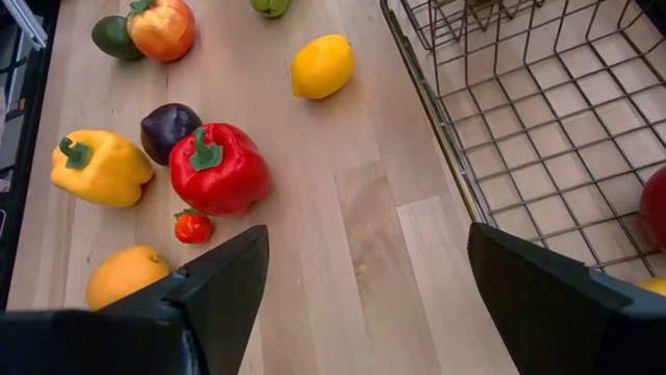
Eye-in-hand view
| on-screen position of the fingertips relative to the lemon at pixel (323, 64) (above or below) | below |
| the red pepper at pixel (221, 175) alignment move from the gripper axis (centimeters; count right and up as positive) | -10.1, -3.1 |
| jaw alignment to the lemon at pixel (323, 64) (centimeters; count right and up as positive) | -2.0, 5.3 |
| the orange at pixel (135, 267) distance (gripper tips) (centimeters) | 27.4 |
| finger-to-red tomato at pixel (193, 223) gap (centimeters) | 25.6 |
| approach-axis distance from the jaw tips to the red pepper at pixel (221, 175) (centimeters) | 16.3 |
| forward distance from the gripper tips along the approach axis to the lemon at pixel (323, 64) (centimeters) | 23.9 |
